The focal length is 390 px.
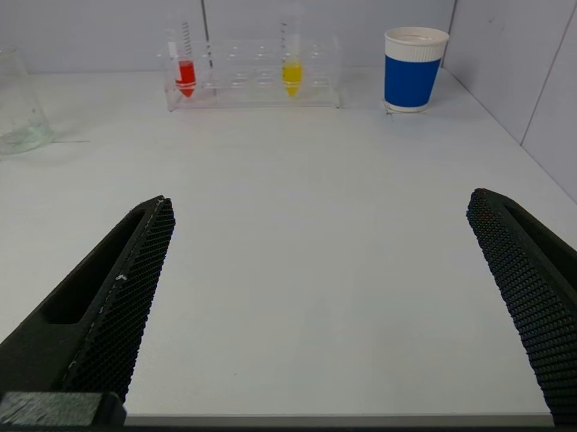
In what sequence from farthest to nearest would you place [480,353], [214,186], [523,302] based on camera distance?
[214,186]
[480,353]
[523,302]

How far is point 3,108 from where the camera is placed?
1.366 feet

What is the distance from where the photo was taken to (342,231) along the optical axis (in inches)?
12.63

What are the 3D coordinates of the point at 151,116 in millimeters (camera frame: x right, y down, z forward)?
(-182, -132, 522)

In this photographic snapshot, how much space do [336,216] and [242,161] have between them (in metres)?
0.136

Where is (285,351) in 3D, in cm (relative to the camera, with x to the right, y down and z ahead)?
(-0.2, 8.1, 23.1)

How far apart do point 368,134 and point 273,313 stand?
0.285m

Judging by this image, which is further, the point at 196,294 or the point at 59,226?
the point at 59,226

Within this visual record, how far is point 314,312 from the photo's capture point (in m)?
0.254

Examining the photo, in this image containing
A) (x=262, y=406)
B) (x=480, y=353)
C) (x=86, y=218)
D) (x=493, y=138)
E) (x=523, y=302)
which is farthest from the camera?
(x=493, y=138)

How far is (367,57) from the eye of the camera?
2.188 feet

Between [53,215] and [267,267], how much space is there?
20.4 cm

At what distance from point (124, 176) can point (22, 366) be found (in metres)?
0.361

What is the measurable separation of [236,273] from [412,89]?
0.349 metres

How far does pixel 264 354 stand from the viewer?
0.755 feet

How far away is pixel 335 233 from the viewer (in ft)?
1.048

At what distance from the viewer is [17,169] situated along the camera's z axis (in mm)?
414

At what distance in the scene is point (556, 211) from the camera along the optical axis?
0.340 m

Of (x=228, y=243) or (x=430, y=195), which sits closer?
(x=228, y=243)

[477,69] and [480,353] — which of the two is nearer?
[480,353]

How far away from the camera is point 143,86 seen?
2.035ft

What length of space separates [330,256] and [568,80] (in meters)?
0.279

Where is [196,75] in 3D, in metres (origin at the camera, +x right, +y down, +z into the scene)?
(-0.129, -0.197, 0.553)
